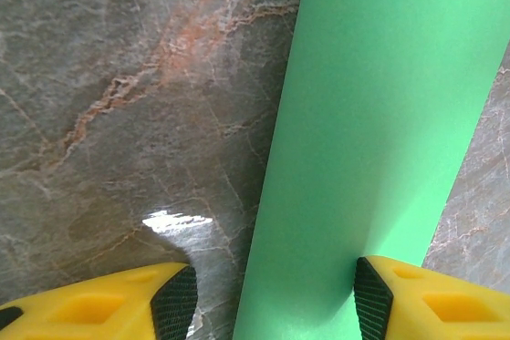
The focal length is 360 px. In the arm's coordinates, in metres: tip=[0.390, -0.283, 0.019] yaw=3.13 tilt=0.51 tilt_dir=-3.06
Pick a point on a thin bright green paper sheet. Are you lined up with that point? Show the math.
Thin bright green paper sheet: at (412, 1)
Spot straight below the gripper: (270, 271)
Gap right in the image ≈ 0.031 m
Gap up in the image ≈ 0.065 m
Image right, in the arm's axes = (cos(yaw), sin(yaw)) = (cos(3.13), sin(3.13)) = (-1.000, 0.012)
Image up, in the arm's axes = (-sin(yaw), cos(yaw)) = (-0.012, -1.000)
Move = gap right × image right + gap up × image up = 0.031 × (-1.000, 0.012) + 0.065 × (-0.012, -1.000) = (-0.032, -0.065) m
Target = tip + move = (0.390, -0.283) + (-0.032, -0.065) = (0.358, -0.348) m
Distance to move = √((-0.032)² + (-0.065)²) = 0.072 m
Lined up (within 0.02 m)? 0.072 ≥ 0.02, so no
